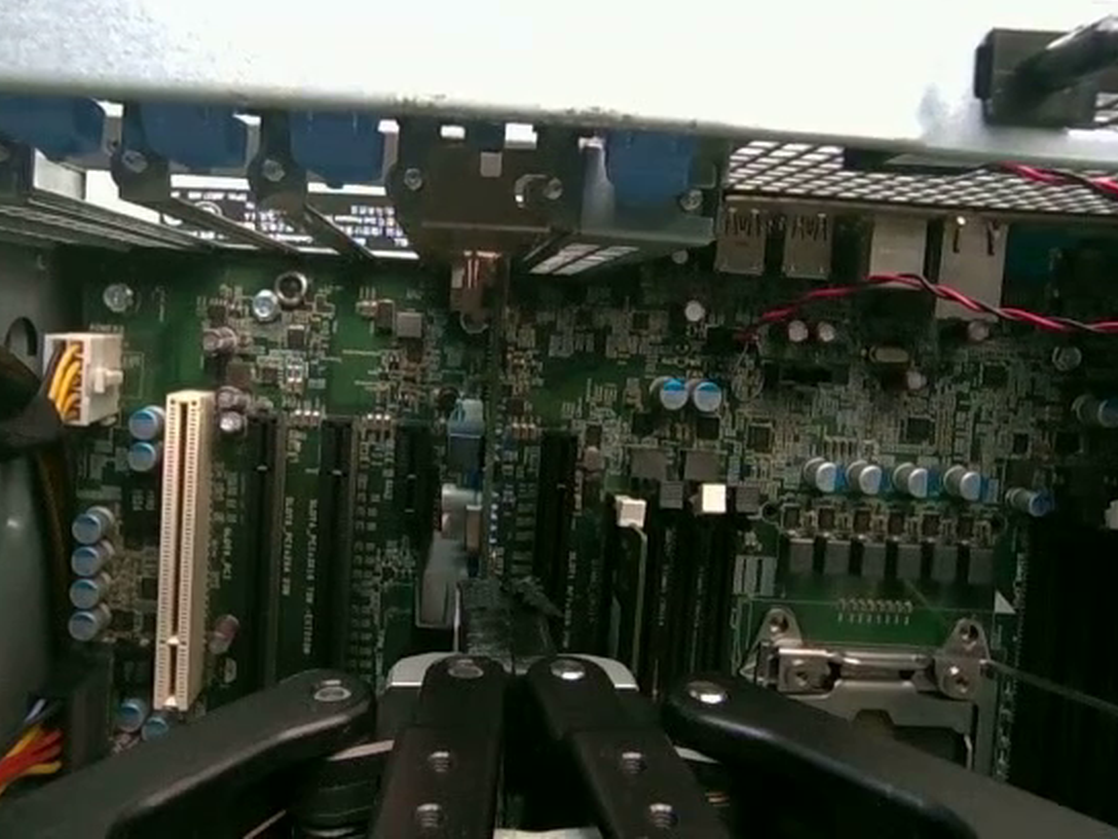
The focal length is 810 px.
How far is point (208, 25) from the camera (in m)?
0.076
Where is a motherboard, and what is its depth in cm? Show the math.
Pixel: (664, 473)
Edges: (76, 491), (1037, 520)
Apparent size = sqrt((1037 - 76)^2 + (520 - 491)^2) = 961 px
Real size ≈ 27.6 cm
Depth = focal length * real size / apparent size = 810 * 27.6 / 961 = 23.3 cm
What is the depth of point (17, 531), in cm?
21.3
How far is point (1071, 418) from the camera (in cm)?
23.1
